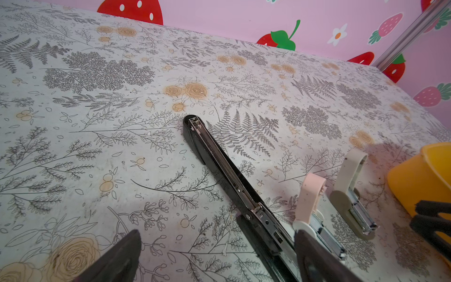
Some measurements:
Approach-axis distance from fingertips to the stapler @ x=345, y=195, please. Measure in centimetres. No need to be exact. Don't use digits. Ten centimetres.
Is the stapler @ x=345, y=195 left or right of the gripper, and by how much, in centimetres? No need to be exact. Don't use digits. Right by seventeen centimetres.
